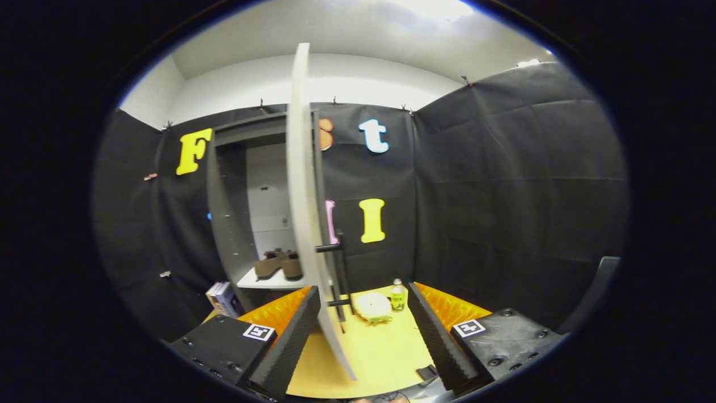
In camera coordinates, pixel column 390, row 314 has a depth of 705 mm.
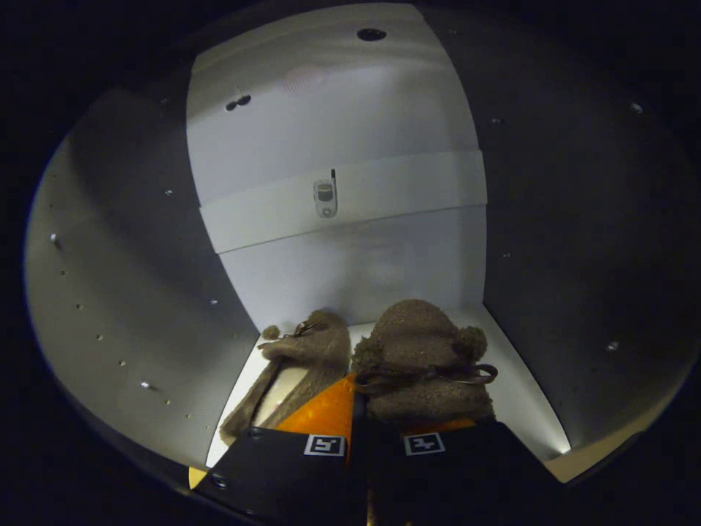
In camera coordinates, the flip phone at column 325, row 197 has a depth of 239 mm.
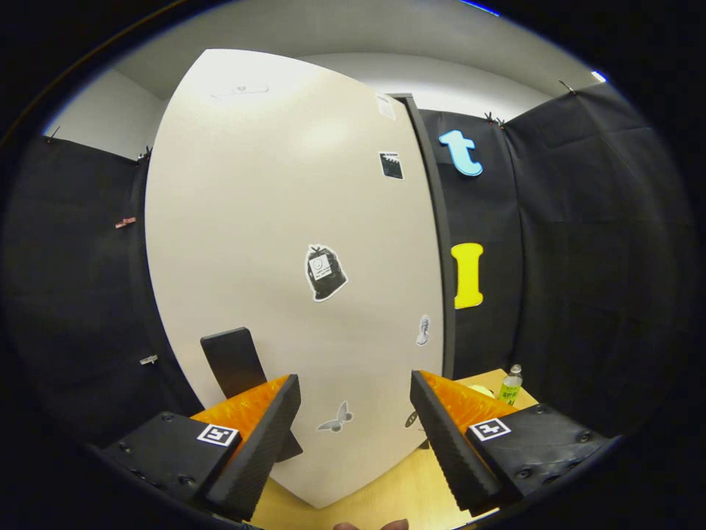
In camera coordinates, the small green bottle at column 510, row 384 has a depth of 542 mm.
